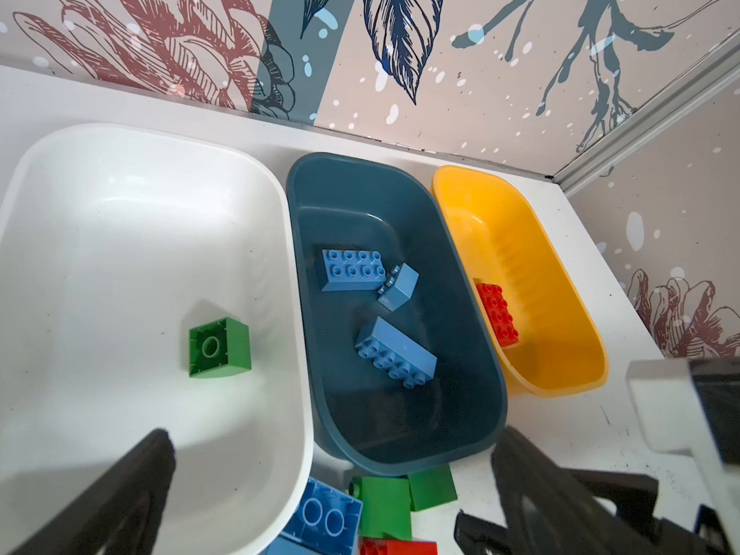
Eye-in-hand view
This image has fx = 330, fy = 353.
Suppose the green brick at (220, 345) is centered in the frame; which way should the camera turn to center the blue brick at (397, 355) instead, left or right?
Answer: right
Going straight to the blue brick at (397, 355) from the green brick at (220, 345), does the wrist move toward the image's right or left side?
Answer: right
Counting pixel columns from the left edge, does the yellow tub at (557, 361) come after the middle column?
Answer: yes
